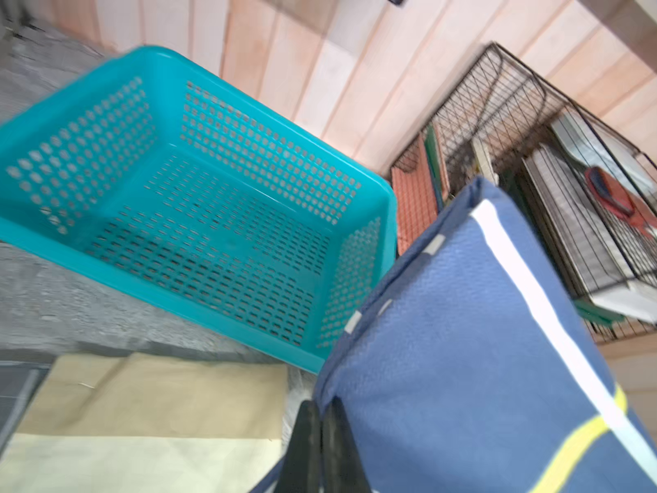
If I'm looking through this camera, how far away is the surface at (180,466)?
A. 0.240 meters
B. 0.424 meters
A. 0.240 meters
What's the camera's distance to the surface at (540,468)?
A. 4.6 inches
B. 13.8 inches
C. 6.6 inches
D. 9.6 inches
A. 4.6 inches
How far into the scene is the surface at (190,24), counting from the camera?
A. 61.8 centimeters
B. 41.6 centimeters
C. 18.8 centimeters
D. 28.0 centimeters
B. 41.6 centimeters
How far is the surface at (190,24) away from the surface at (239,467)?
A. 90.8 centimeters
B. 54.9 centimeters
B. 54.9 centimeters
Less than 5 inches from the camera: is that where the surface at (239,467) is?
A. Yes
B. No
B. No
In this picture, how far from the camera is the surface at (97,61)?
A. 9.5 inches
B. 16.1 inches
B. 16.1 inches
